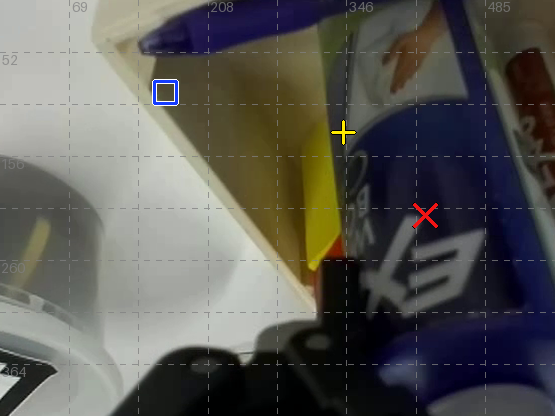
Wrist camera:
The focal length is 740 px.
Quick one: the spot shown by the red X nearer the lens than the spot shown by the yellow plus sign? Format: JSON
{"answer": true}
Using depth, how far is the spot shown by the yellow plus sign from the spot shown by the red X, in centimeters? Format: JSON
{"answer_cm": 4.4}
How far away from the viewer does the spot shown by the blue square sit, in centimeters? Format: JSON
{"answer_cm": 18.9}
